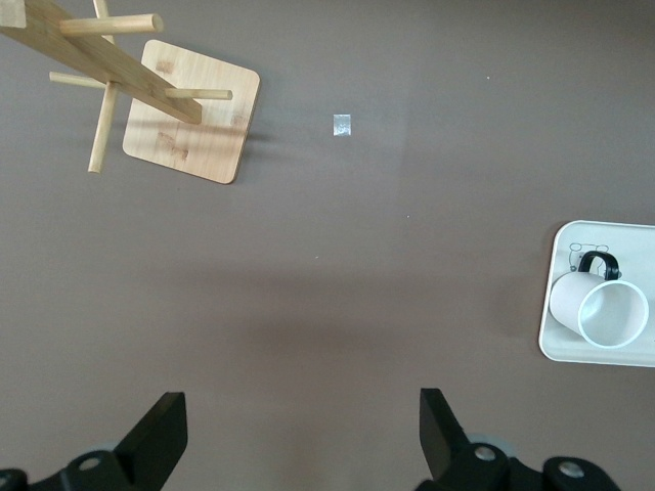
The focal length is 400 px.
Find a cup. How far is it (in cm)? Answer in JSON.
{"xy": [604, 309], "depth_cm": 60.1}
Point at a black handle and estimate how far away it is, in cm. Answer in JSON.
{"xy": [610, 261], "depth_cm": 55.5}
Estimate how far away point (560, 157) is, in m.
0.58
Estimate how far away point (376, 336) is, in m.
0.61
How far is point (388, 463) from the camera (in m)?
0.64
